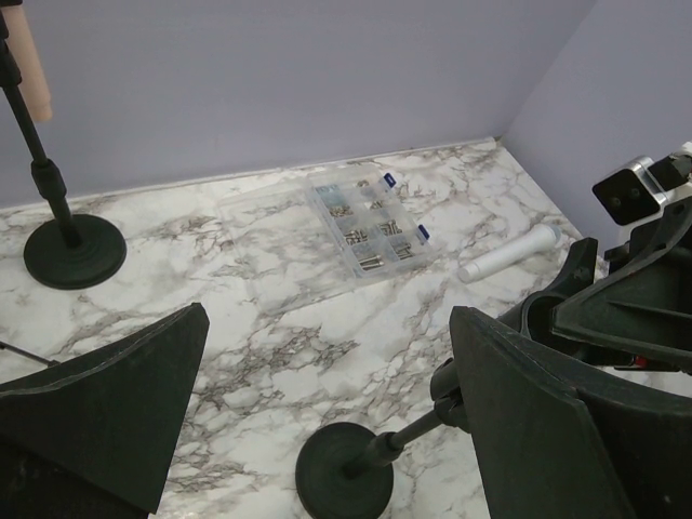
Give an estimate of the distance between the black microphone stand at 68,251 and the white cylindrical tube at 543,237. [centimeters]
71.8 centimeters
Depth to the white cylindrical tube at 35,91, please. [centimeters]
38.7 centimeters
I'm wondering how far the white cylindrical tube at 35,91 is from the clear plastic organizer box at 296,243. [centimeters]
35.1 centimeters
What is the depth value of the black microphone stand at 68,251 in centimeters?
51.2 centimeters
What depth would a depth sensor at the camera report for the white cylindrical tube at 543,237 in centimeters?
73.5 centimeters
